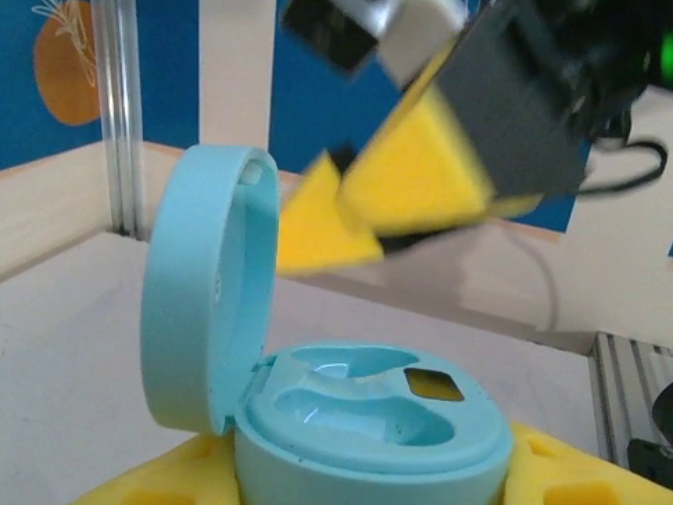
Of the light blue charging case at [368, 484] and point [398, 204], the one in front from the camera's view is the light blue charging case at [368, 484].
The distance from the camera to point [362, 129] is twenty-eight inches.
In this image, the depth of point [385, 24] is roughly nine inches.
Straight-line distance, the light blue charging case at [368, 484] to point [398, 336]: twenty-four inches.
